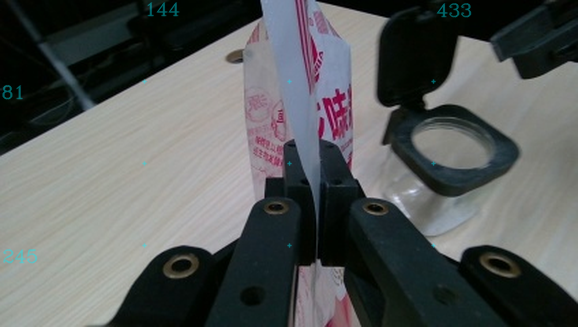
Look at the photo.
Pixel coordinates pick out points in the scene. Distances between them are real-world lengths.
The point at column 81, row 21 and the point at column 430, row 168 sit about 169 centimetres from each other.
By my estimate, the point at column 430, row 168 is 21 centimetres from the camera.
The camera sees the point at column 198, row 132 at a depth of 39 centimetres.
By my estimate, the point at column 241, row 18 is 120 centimetres from the camera.
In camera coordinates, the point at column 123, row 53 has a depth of 184 centimetres.
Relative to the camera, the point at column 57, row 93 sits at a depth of 152 centimetres.
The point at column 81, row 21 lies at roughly 135 centimetres from the camera.
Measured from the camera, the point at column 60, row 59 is 131 centimetres away.
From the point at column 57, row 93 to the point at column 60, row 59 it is 30 centimetres.
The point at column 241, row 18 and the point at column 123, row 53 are 106 centimetres apart.
